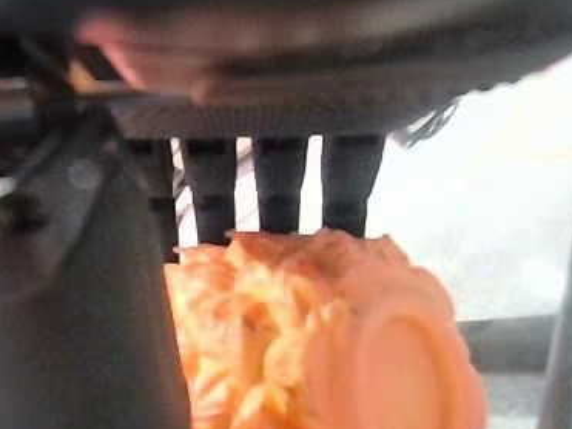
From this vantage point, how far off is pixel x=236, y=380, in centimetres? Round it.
Around 9 centimetres.

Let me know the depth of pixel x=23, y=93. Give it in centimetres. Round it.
I'd say 5 centimetres.

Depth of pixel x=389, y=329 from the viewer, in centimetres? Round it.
Roughly 10 centimetres.

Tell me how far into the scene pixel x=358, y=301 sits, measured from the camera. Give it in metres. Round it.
Depth: 0.10 metres.

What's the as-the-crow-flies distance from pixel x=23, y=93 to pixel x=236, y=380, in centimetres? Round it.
Straight line: 7 centimetres.

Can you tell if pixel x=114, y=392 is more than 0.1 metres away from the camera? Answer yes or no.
No.

